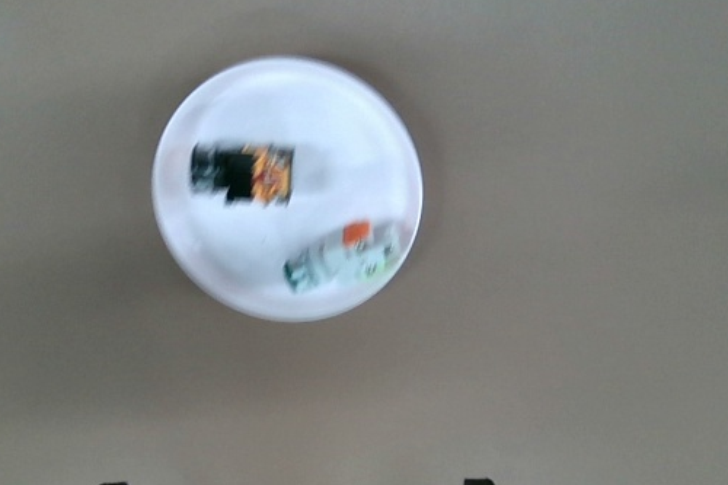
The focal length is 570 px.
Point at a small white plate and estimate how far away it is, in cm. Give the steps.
Position in the image: (354, 166)
Edge pixels: (153, 189), (421, 189)
Size in pixels = 421 − 153 = 268 px
Physical size ≈ 18.6 cm
Distance from the camera = focal length × physical size / size in pixels = 570 × 18.6 / 268 = 39.6 cm
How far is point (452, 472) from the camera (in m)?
0.517
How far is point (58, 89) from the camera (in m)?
0.380
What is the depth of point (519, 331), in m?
0.446
